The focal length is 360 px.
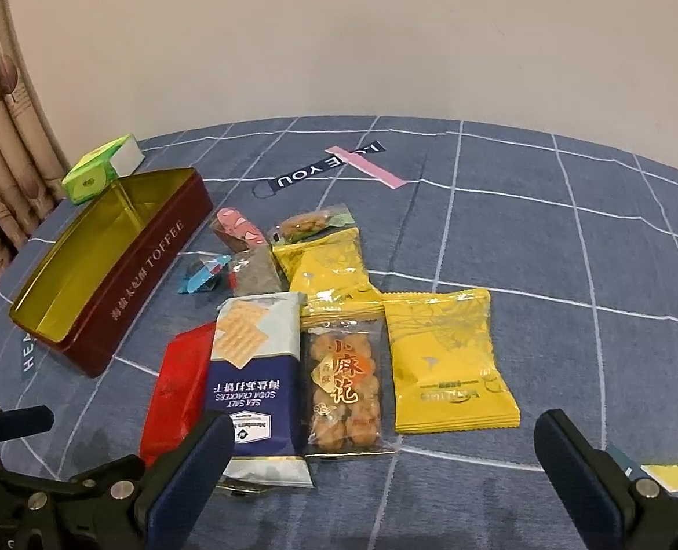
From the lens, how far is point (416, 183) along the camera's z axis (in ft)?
1.136

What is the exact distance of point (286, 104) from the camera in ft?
1.701

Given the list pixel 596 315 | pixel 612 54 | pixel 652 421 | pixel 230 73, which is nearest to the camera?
pixel 652 421

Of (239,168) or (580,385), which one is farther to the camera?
(239,168)

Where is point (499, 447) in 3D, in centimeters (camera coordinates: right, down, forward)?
(8.8, 9.6, 16.7)

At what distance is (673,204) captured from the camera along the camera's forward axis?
0.278m

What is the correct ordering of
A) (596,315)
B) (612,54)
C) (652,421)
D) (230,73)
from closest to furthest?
1. (652,421)
2. (596,315)
3. (612,54)
4. (230,73)

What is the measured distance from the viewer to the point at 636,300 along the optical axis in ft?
0.688

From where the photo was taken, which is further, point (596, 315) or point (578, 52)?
point (578, 52)

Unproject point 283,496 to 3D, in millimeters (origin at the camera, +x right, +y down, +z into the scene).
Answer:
(-35, 122, 170)

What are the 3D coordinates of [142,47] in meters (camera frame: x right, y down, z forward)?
(-0.388, -0.438, 0.502)

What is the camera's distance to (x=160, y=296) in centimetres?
30.3

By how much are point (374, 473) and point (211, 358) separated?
11.5 centimetres

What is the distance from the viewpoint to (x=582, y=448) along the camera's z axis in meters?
0.065

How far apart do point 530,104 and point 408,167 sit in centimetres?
20.6

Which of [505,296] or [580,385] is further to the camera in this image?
[505,296]

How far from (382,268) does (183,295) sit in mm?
175

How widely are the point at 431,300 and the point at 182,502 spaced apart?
200 mm

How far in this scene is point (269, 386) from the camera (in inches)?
7.21

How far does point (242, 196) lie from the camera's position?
38.7cm

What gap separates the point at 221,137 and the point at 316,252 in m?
0.384

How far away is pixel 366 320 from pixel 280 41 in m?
0.448

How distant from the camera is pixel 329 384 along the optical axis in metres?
0.193
